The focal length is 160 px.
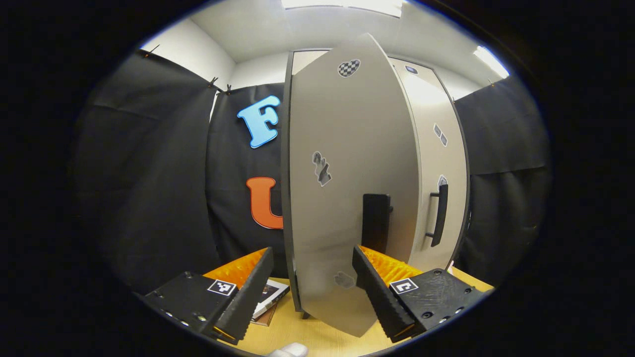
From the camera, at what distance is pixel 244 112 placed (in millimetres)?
819

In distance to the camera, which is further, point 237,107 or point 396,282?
point 237,107

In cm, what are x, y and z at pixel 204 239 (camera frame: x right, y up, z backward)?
(-61.5, -36.4, -65.1)

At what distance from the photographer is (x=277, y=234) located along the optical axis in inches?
31.74

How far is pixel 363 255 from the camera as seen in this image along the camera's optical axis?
119mm

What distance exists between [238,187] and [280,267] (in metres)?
0.58

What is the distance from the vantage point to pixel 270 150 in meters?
0.84

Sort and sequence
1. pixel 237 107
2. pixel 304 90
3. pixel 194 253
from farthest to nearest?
pixel 237 107 > pixel 194 253 > pixel 304 90

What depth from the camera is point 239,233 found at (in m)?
0.78

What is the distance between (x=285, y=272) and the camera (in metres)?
0.79

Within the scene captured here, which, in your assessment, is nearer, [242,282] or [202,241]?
[242,282]

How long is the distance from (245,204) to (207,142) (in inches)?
19.11

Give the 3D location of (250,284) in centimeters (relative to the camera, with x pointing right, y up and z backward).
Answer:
(-4.1, -7.4, -7.2)

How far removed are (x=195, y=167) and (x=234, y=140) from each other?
0.29 m

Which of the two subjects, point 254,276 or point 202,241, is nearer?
point 254,276

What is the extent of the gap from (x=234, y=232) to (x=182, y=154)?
0.57 m

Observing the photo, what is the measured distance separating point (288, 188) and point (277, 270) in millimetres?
774

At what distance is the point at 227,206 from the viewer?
0.78m

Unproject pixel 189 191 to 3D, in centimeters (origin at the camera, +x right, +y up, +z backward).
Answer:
(-65.2, -6.5, -62.3)

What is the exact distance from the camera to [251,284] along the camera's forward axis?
0.245ft

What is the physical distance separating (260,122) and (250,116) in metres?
0.08

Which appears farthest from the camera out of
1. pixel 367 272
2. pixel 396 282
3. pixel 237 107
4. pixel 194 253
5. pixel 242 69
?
pixel 242 69

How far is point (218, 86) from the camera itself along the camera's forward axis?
2.466ft
